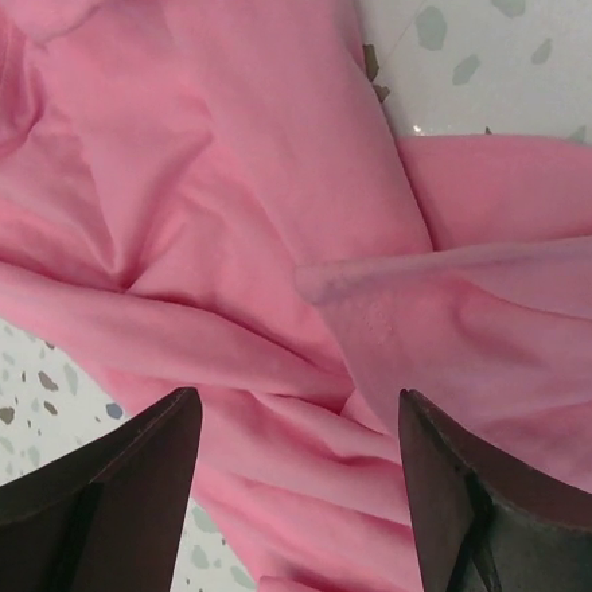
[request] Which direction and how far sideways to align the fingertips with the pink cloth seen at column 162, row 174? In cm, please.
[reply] With respect to the gripper tips, the lateral displacement of the pink cloth seen at column 162, row 174 is 7.4 cm to the left.
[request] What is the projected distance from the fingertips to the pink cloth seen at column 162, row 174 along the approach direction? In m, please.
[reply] In the gripper's forward direction, the gap from the tips to the pink cloth seen at column 162, row 174 measures 0.146 m.
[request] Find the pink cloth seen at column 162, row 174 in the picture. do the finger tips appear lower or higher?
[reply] The finger tips are lower in the picture.
